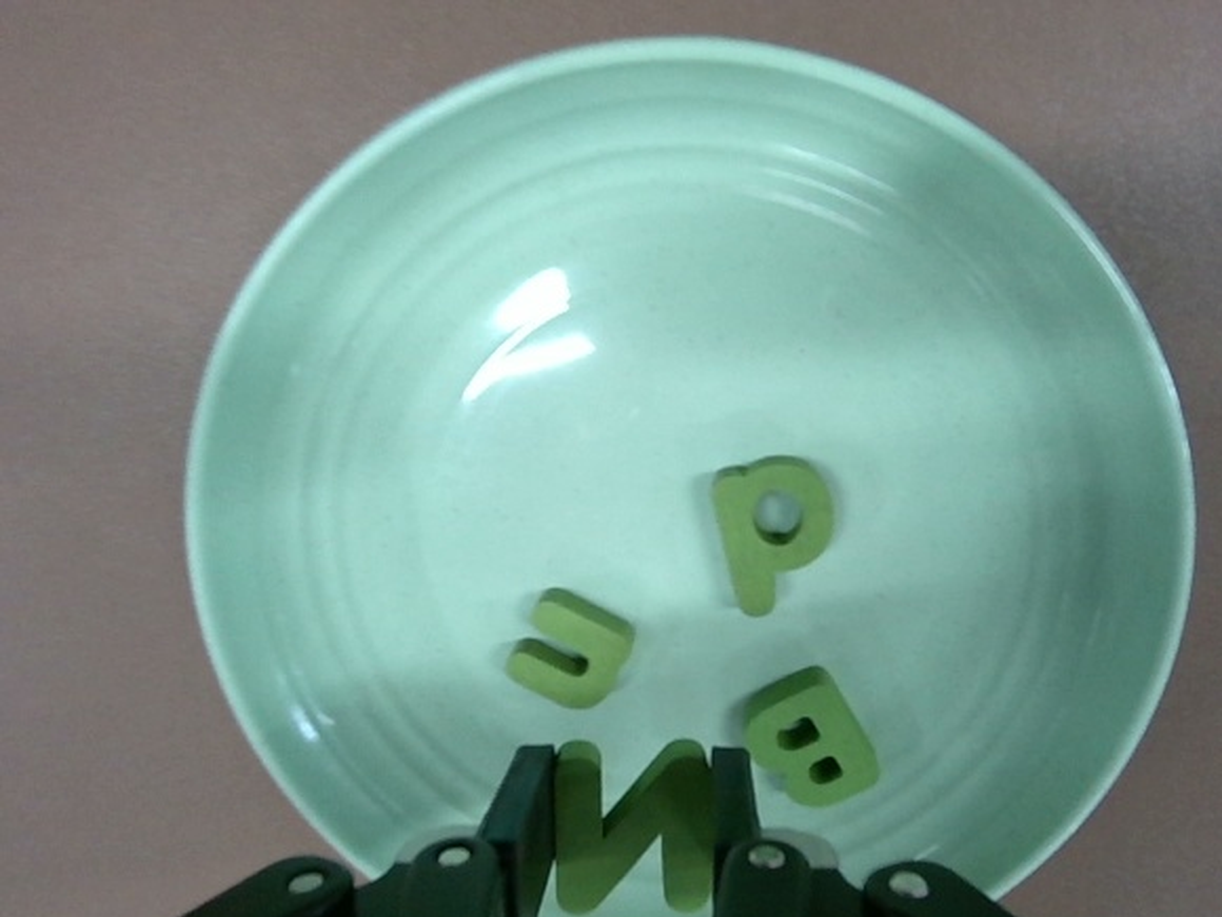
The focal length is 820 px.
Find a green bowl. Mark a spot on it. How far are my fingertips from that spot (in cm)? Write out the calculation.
Where the fingertips would meet: pixel (629, 824), depth ≈ 16.4 cm
Green bowl: pixel (382, 380), depth ≈ 17.4 cm
Forward = object depth − fingertip depth = 17.4 − 16.4 = 1.0 cm
Right of the fingertips ≈ -5.4 cm
Down from the fingertips ≈ -9.1 cm
Straight-line distance = √(forward² + right² + down²) = √(1.0² + (-5.4)² + (-9.1)²) = 10.6 cm
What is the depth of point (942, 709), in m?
0.192
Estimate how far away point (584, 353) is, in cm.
17.4
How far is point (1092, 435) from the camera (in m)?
0.162
